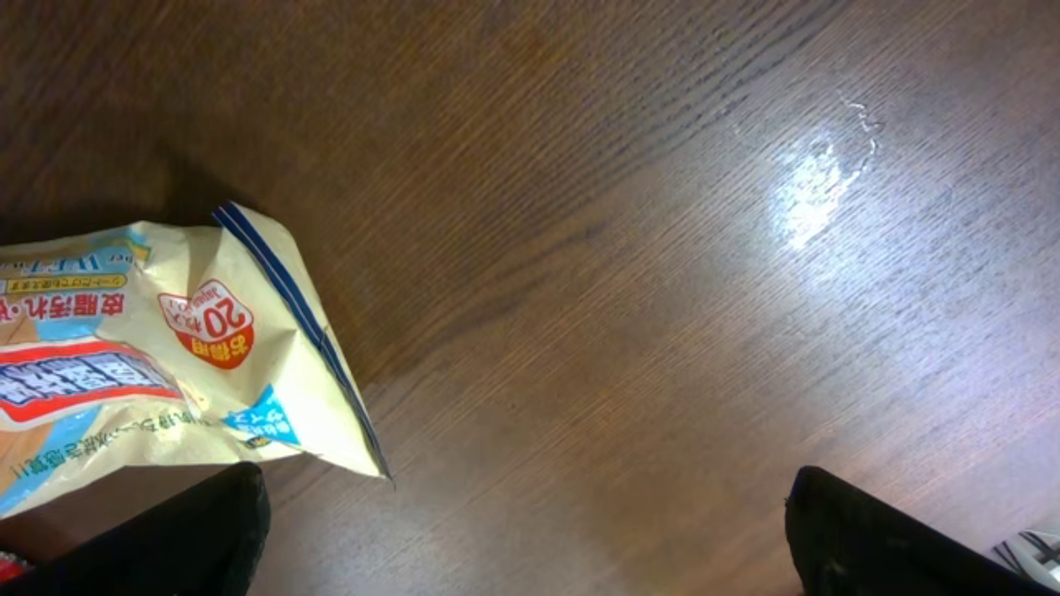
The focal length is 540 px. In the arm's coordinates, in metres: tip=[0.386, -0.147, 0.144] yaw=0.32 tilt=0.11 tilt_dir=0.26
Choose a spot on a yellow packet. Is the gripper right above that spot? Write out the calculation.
Yellow packet: at (183, 358)
Going straight down, the gripper lands at: (490, 230)
Error right in the image: about -0.112 m
Error up in the image: about -0.030 m
Image right, in the arm's axes = (cos(yaw), sin(yaw)) = (cos(0.32), sin(0.32)) = (0.949, 0.315)
Image up, in the arm's axes = (-sin(yaw), cos(yaw)) = (-0.315, 0.949)
Move = error right * image right + error up * image up = -0.112 * (0.949, 0.315) + (-0.030) * (-0.315, 0.949) = (-0.097, -0.064) m
Target = tip + move = (0.386, -0.147) + (-0.097, -0.064) = (0.289, -0.211) m
Length of the move = sqrt((-0.097)^2 + (-0.064)^2) = 0.116 m
Lined up (within 0.02 m)? 0.116 >= 0.02, so no
